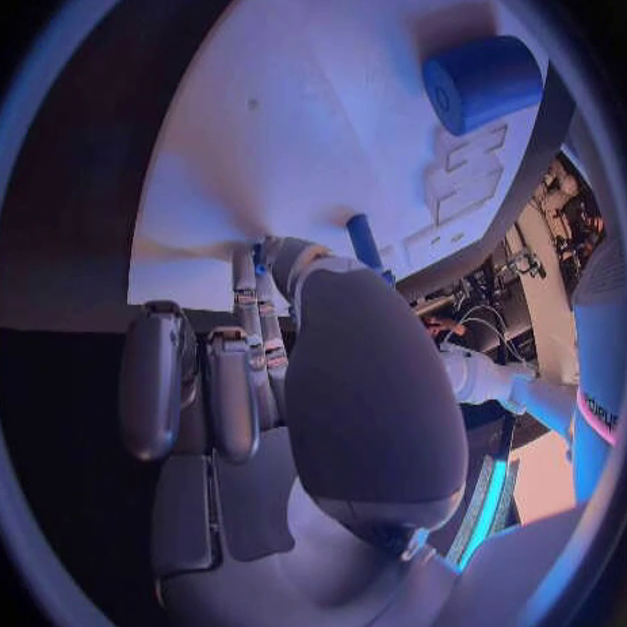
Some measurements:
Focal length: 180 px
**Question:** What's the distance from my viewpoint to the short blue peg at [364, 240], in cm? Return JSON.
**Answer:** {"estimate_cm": 12.0}

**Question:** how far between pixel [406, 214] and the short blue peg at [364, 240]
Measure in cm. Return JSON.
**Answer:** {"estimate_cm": 7.4}

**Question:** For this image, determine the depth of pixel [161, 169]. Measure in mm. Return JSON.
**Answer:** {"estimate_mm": 58}

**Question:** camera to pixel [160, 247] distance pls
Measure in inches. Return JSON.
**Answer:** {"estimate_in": 3.8}

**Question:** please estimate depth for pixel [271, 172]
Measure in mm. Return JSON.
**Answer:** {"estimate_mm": 88}

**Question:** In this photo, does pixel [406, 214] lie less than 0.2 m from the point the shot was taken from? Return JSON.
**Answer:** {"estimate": true}

